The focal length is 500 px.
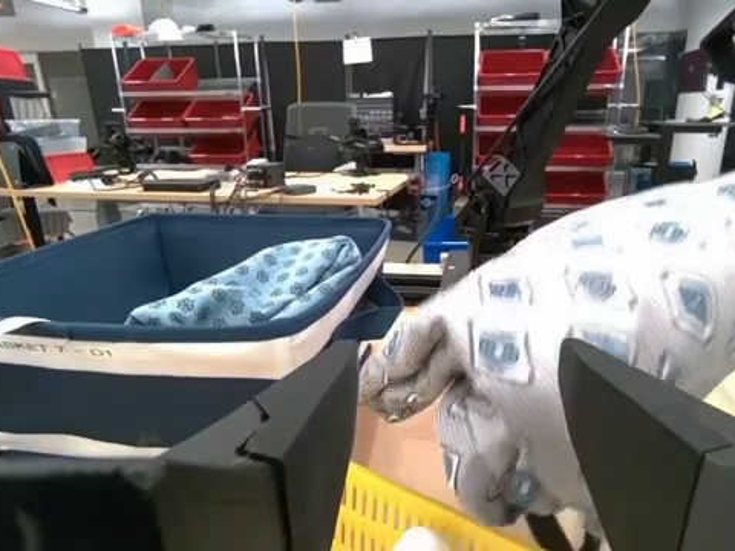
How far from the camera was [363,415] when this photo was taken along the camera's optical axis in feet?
1.370

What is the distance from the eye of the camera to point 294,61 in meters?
3.924

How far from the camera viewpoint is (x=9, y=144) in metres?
2.180

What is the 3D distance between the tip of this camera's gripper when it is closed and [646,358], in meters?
0.071

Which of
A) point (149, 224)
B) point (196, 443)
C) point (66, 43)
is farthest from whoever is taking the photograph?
point (66, 43)

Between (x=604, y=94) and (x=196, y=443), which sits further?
(x=604, y=94)

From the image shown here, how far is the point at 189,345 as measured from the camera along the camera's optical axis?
277 millimetres

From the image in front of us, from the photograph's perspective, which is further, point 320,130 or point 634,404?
point 320,130

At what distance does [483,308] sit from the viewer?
162mm

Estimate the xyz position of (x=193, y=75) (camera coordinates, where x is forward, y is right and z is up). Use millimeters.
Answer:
(4131, -1393, 1613)

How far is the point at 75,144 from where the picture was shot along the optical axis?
240.0 centimetres

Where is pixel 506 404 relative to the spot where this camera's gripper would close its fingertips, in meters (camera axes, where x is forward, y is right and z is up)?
(0.039, 0.023, -0.019)

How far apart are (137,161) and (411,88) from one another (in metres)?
2.017

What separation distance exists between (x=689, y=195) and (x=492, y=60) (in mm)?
3799

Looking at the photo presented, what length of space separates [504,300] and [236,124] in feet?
12.774

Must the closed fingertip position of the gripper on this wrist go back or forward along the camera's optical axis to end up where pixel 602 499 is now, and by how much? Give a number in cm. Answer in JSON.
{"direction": "back", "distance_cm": 2.6}

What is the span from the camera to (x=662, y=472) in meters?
0.065

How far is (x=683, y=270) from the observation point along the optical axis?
149mm

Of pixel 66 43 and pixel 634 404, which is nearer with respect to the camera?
pixel 634 404

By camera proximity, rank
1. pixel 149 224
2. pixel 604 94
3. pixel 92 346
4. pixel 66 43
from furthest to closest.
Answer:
pixel 66 43 → pixel 604 94 → pixel 149 224 → pixel 92 346

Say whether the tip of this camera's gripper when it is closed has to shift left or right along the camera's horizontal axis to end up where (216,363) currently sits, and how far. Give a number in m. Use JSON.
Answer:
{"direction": "left", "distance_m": 0.102}

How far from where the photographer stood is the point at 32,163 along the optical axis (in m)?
2.218

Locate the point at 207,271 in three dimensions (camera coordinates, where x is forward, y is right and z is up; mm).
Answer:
(567, -176, 4)

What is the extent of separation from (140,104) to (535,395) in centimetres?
480.8

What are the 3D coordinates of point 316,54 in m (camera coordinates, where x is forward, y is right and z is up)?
(3.858, -0.386, 1.699)

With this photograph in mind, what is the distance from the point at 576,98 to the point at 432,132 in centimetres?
327.1

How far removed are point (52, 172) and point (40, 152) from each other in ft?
0.300
